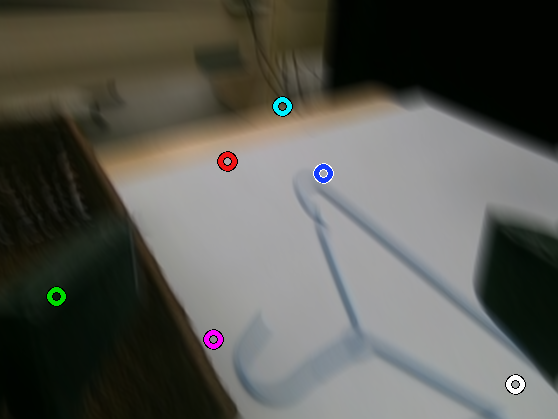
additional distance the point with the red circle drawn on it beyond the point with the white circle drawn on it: 0.214 meters
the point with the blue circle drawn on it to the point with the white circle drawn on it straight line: 0.295 meters
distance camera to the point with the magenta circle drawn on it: 0.288 meters
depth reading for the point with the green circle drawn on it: 0.059 meters
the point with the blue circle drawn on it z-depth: 0.487 meters
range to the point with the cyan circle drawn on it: 1.858 meters
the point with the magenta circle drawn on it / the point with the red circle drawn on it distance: 0.261 meters
